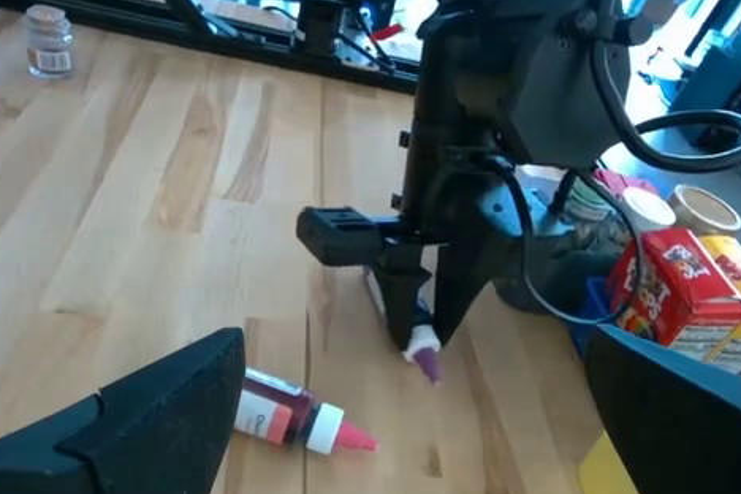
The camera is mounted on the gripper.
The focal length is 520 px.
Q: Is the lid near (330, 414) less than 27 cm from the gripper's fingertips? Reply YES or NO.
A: YES
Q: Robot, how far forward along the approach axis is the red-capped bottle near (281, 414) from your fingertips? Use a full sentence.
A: Projected onto the approach axis, the distance from the fingertips to the red-capped bottle near (281, 414) comes to 0.146 m.
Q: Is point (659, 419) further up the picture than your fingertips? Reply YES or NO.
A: NO.
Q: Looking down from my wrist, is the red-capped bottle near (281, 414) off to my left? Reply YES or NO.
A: YES
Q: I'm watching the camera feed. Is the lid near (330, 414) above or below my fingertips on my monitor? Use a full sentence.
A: The lid near (330, 414) appears below the fingertips in the image.
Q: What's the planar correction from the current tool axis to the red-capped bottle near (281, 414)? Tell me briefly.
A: You'd move 0.065 m left and 0.122 m down.
